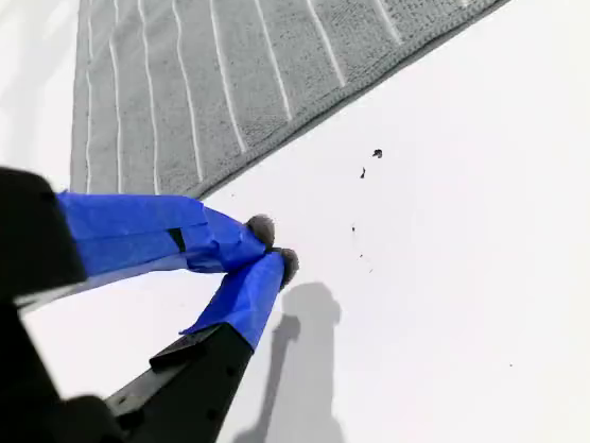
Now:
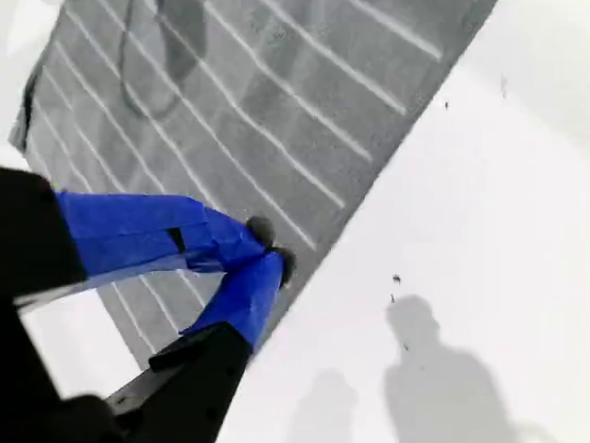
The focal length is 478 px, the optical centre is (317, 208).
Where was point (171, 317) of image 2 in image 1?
[121, 153]
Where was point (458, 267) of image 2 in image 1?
[450, 151]
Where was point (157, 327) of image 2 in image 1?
[104, 162]
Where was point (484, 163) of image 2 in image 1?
[536, 26]
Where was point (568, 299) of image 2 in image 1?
[576, 213]
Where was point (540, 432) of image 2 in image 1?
[466, 378]
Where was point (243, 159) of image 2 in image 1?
out of view
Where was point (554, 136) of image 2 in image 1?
out of view
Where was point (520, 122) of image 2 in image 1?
out of view
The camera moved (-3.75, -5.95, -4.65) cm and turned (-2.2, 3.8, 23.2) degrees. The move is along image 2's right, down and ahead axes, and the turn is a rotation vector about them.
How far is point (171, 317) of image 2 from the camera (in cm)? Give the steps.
Same point in image 1: (121, 153)
Lens distortion: small
With the camera's turn undone = (121, 153) rotated by (2.2, -3.8, -23.2) degrees = (73, 224)
Shift in x = 73 − 171 = -98 px
Pixels from centre = 73 − 317 = -244 px
Depth = (focal length × move right − pixels from centre × move ahead) / shift = (478 × (-3.75) − (-244) × (-4.65)) / (-98) = (-1792.5 − 1134.6) / (-98) = -2927.1 / (-98) = 29.9 cm
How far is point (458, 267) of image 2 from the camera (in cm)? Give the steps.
Same point in image 1: (450, 151)
Lens distortion: small
With the camera's turn undone = (450, 151) rotated by (2.2, -3.8, -23.2) degrees = (382, 92)
Shift in y = 92 − 267 = -175 px
Pixels from centre = 92 − 208 = -116 px
Depth = (focal length × move down − pixels from centre × move ahead) / shift = (478 × (-5.95) − (-116) × (-4.65)) / (-175) = (-2844.1 − 539.4) / (-175) = -3383.5 / (-175) = 19.3 cm
